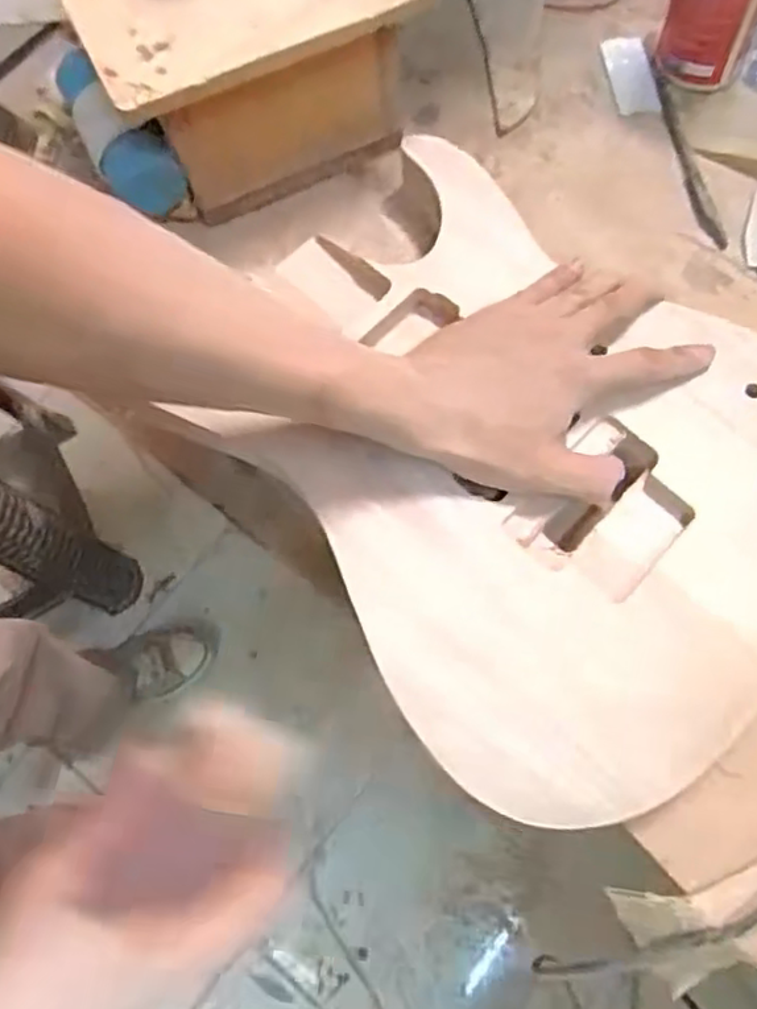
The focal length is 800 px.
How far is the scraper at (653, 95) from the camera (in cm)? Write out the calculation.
Endpoints: (638, 37), (721, 250)
Physical span ~ 16.6 cm
Span in the image = sqrt((721 - 638)**2 + (250 - 37)**2) = 229 px
Depth = focal length * physical span / span in the image = 800 * 16.6 / 229 = 58.0 cm
